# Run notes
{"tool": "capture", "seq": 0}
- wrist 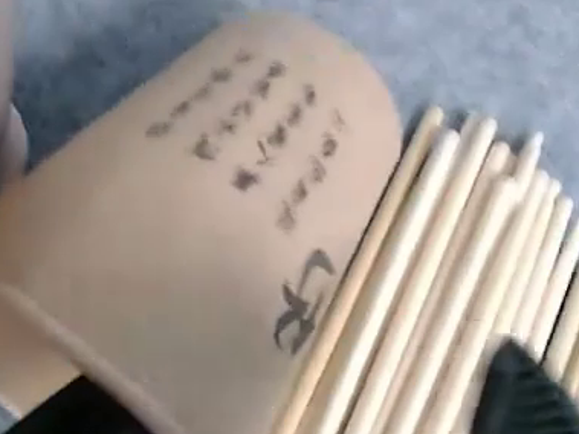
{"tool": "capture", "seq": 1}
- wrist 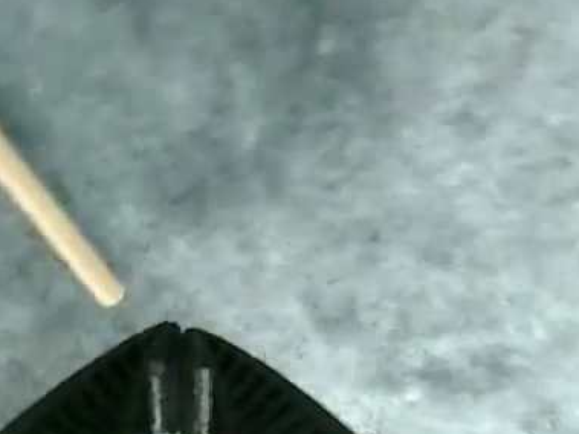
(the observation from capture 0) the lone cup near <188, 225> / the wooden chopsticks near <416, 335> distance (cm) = 10
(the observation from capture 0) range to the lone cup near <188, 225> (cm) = 11
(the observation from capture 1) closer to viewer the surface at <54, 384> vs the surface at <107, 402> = surface at <107, 402>
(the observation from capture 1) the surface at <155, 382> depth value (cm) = 11
